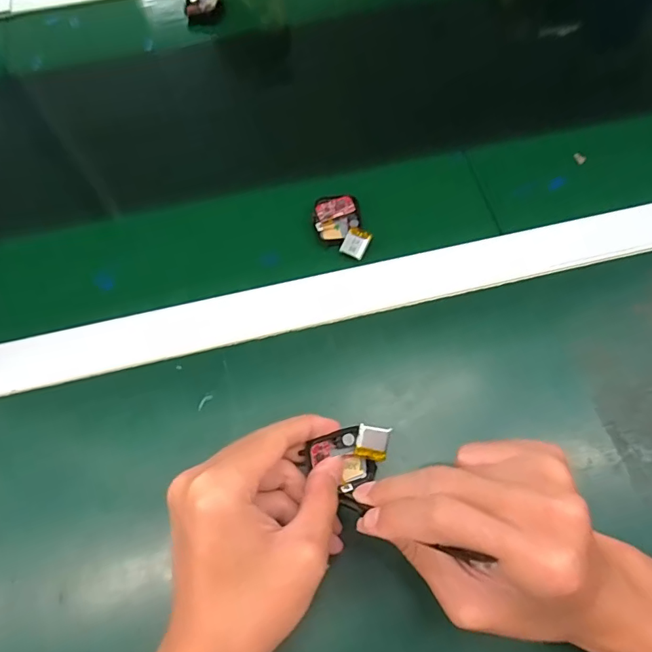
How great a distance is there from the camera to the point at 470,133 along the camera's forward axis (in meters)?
1.41

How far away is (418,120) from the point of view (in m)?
1.37

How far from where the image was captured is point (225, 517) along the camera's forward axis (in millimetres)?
213

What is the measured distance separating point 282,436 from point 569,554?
0.14m

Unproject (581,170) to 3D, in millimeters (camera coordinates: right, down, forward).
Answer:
(249, -152, 459)

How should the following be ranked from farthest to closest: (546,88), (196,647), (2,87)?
(546,88)
(2,87)
(196,647)

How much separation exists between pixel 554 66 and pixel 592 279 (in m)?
1.60

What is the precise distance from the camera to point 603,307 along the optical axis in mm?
357

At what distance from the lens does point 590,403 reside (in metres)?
0.32

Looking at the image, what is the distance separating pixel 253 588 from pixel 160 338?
0.881 ft

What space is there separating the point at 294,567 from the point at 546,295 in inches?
10.38

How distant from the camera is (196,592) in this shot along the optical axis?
0.694 ft

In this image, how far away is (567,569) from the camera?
18.7cm

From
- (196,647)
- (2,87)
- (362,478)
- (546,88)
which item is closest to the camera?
(196,647)

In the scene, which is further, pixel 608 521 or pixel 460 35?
pixel 460 35

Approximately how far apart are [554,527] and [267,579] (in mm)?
127

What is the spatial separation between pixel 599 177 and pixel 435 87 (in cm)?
99.4

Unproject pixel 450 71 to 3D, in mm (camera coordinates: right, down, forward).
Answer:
(340, -695, 1288)

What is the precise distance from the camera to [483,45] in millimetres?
1248

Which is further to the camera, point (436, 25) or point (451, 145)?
point (451, 145)

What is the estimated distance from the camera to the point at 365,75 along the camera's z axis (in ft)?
3.93

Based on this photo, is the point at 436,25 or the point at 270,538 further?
the point at 436,25

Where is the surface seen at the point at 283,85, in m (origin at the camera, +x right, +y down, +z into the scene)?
(-0.105, -0.588, 1.152)
